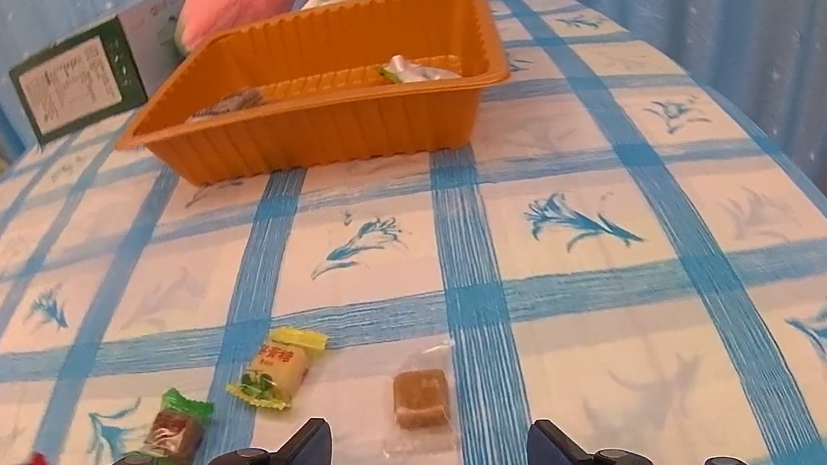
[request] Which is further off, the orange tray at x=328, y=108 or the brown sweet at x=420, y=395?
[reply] The orange tray
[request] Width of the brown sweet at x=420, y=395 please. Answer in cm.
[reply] 2.2 centimetres
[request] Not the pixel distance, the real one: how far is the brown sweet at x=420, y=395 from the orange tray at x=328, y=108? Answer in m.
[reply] 0.190 metres
